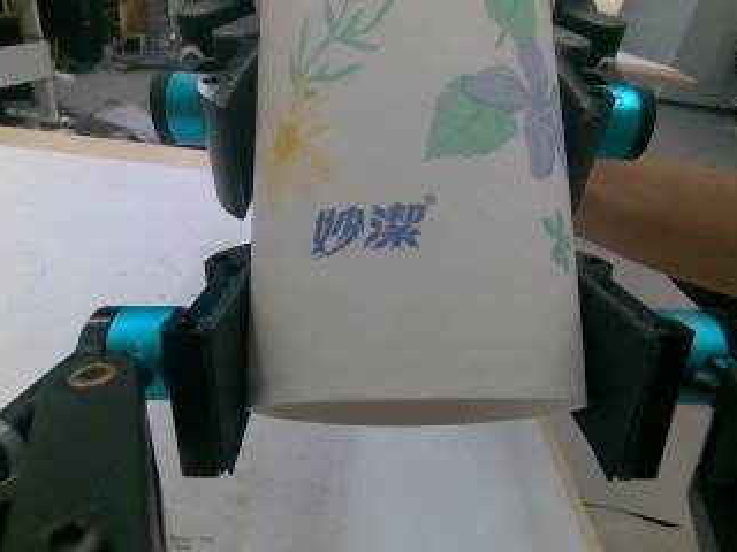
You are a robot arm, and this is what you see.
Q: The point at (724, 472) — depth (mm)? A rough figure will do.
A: Maybe 67 mm.
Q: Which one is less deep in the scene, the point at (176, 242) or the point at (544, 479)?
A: The point at (544, 479) is closer.
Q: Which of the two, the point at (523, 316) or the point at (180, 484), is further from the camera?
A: The point at (180, 484) is further.
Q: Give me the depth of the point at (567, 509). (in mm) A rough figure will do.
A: The point at (567, 509) sits about 223 mm away.
